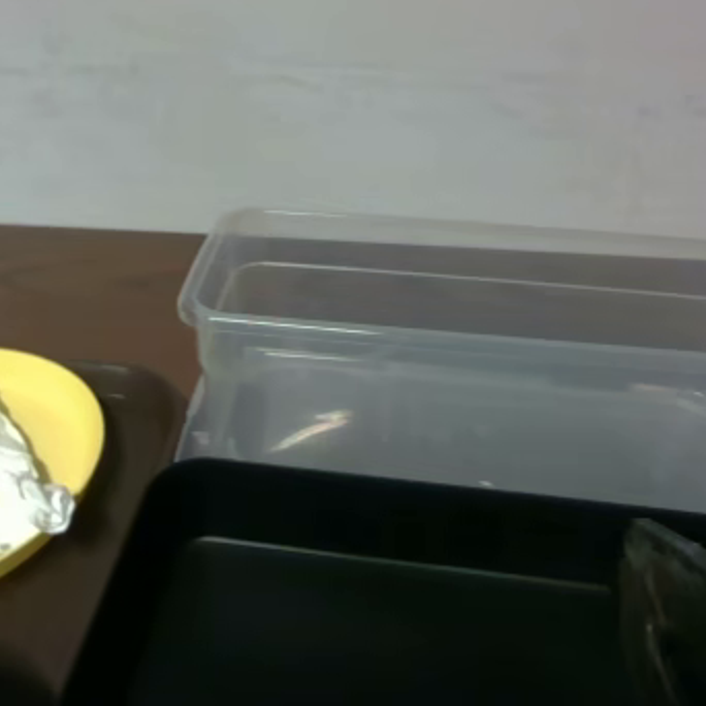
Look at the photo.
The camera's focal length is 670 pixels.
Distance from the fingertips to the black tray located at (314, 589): twenty-one centimetres.
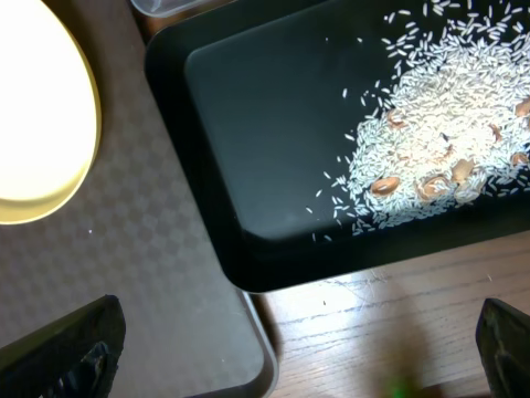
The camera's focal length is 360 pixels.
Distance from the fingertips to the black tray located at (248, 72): twenty centimetres.
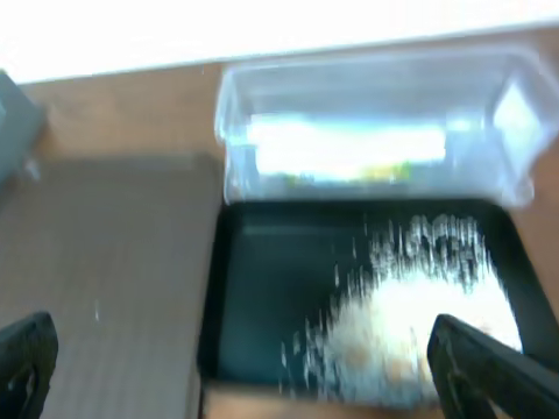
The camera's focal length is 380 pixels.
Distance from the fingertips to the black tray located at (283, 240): thirty-one centimetres.
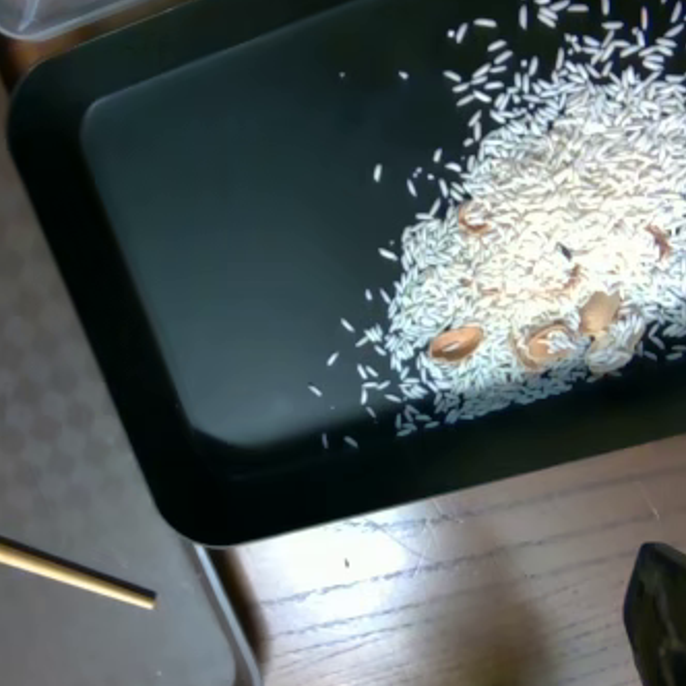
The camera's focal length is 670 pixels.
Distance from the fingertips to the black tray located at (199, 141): twenty centimetres.
